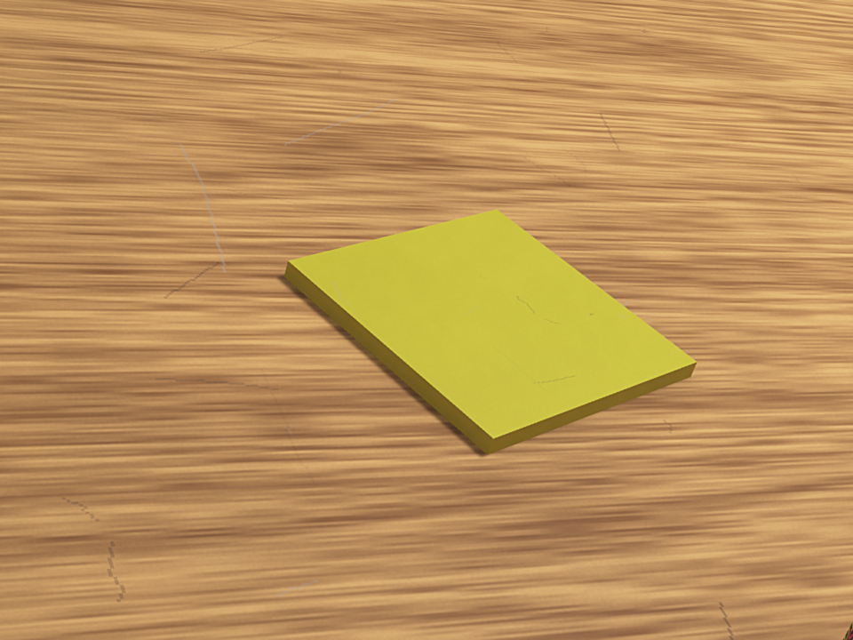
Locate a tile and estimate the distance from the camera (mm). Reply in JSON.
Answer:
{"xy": [490, 326], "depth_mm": 389}

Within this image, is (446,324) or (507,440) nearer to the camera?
(507,440)

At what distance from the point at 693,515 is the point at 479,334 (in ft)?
0.21

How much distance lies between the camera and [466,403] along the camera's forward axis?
1.187 feet

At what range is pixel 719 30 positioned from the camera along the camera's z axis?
59.4 cm

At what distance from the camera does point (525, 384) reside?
0.37m

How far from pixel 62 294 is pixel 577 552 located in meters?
0.12

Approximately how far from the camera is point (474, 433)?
1.173ft

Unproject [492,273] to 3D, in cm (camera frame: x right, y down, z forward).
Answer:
(1.6, -1.1, 40.9)

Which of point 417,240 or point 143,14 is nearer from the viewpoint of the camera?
point 417,240

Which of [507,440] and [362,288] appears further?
[362,288]

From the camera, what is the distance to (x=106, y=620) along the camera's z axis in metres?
0.29

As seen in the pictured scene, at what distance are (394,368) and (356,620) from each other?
0.259 feet

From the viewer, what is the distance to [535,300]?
40.4cm

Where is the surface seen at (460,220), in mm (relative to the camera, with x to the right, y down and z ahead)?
(8, -25, 426)

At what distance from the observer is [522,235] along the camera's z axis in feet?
1.41

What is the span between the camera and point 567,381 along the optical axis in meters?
0.38

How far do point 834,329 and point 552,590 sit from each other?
147 millimetres
